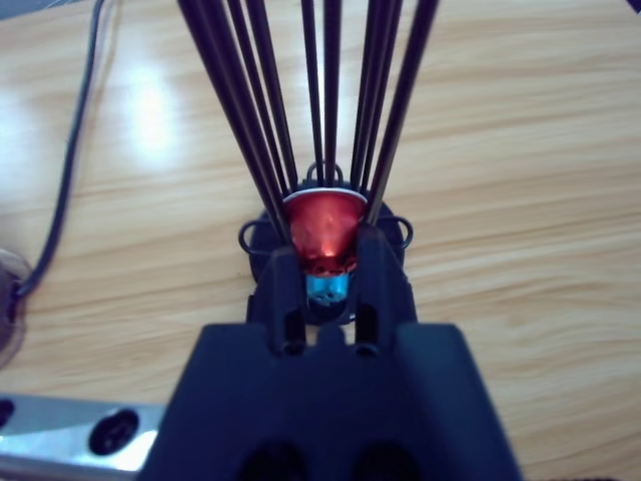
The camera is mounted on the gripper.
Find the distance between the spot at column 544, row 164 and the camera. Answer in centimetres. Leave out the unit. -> 24.2
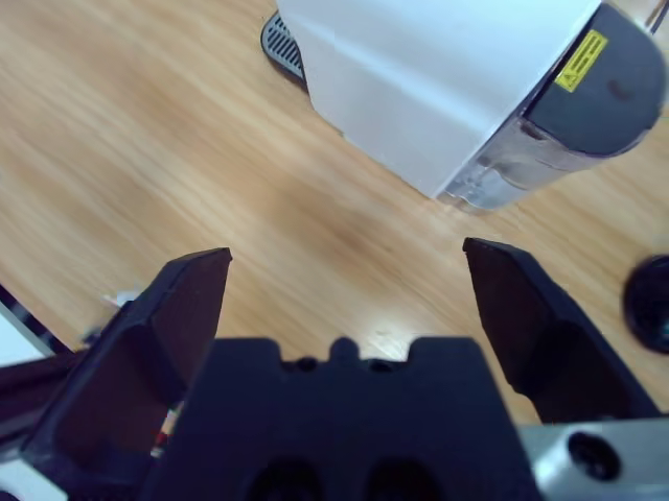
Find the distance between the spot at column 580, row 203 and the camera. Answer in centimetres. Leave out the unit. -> 34.6
